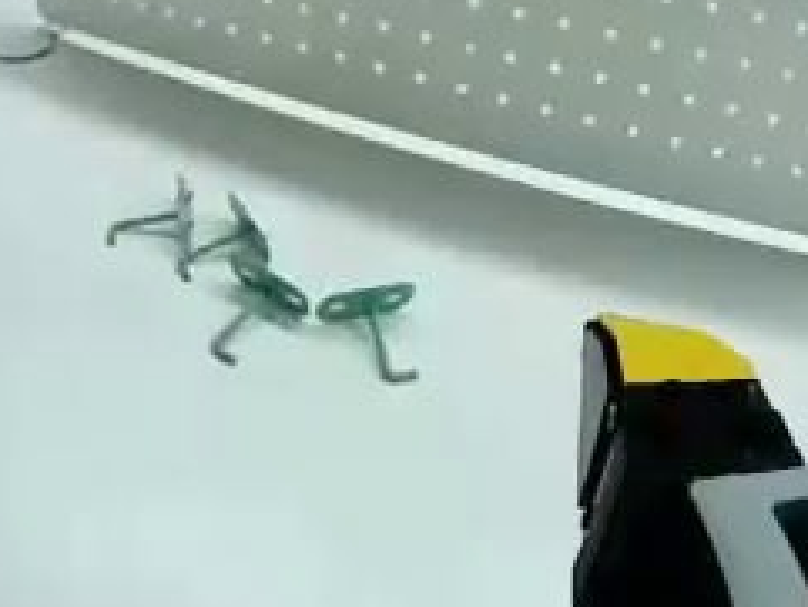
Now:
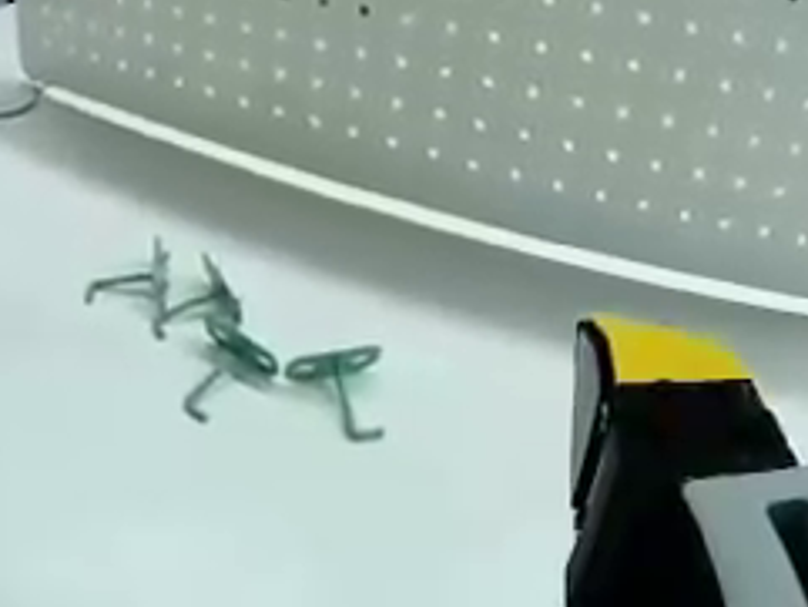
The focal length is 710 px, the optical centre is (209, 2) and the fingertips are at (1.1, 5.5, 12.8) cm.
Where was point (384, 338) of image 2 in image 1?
[417, 276]
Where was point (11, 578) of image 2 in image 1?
[28, 537]
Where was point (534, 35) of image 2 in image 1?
out of view
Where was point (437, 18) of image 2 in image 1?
out of view
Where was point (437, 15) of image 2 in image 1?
out of view
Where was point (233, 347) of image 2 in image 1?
[261, 286]
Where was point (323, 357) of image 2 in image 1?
[355, 295]
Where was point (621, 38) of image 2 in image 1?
out of view
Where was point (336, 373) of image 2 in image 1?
[369, 312]
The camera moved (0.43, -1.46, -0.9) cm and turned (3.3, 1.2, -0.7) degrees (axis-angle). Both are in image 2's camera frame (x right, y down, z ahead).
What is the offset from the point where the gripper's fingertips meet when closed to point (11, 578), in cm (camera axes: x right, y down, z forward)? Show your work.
In image 1: (28, 537)
Lens distortion: too large to triangulate
Estimated depth ≈ 18.4 cm
Right of the camera ≈ -7.1 cm
Down from the camera ≈ 20.7 cm
Offset = (right, down, depth) - fingertips = (-7.1, 20.7, 18.4) - (1.1, 5.5, 12.8) = (-8.2, 15.2, 5.6) cm
Between the fingers? no
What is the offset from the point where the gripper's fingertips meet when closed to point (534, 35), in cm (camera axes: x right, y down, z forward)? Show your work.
In image 1: out of view, so can't triangulate
Estimated depth ≈ 33.7 cm
Right of the camera ≈ 16.7 cm
Down from the camera ≈ 1.7 cm
Offset = (right, down, depth) - fingertips = (16.7, 1.7, 33.7) - (1.1, 5.5, 12.8) = (15.6, -3.8, 20.9) cm
Between the fingers? no
